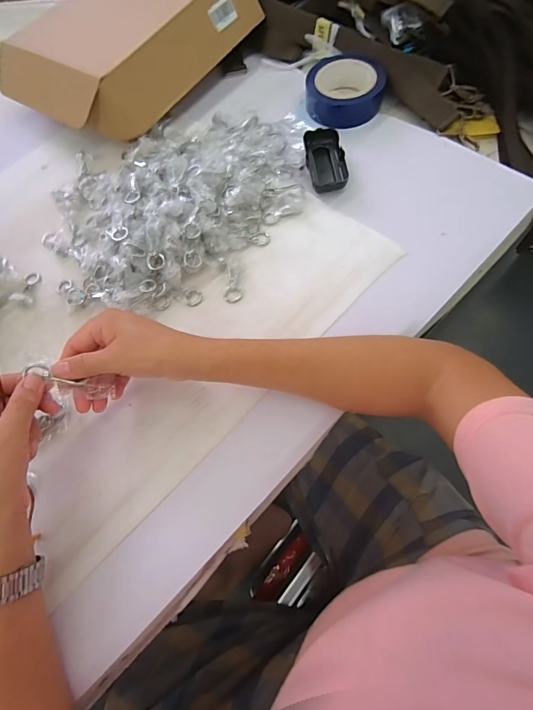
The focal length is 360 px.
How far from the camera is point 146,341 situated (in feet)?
1.130

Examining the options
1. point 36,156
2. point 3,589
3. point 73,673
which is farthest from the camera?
point 36,156

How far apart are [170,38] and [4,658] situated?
29.71 inches

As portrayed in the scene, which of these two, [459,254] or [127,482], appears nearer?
[127,482]

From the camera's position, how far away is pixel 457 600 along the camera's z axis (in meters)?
0.234

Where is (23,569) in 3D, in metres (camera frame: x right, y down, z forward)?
(-0.204, 0.180, 0.306)

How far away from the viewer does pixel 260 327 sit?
44.8cm

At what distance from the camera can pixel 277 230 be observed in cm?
50.3

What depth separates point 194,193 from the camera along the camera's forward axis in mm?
475

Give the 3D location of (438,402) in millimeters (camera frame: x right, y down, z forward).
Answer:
(158, 44, 335)

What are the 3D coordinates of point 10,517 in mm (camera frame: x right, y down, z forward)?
(-212, 135, 303)

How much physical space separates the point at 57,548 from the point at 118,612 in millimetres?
90

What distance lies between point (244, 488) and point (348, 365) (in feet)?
0.549

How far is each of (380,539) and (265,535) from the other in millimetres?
452

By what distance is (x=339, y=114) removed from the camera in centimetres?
56.7

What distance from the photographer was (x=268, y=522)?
2.888ft

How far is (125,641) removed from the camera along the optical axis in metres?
0.337

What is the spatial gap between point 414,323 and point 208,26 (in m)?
0.570

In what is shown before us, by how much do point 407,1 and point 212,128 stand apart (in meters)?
0.331

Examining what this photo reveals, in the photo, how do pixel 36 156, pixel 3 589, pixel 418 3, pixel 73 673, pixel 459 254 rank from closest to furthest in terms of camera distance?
pixel 3 589 < pixel 73 673 < pixel 459 254 < pixel 418 3 < pixel 36 156

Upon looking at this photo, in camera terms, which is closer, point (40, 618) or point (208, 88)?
point (40, 618)

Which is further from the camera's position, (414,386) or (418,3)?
(418,3)

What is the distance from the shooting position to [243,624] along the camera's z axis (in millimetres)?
533
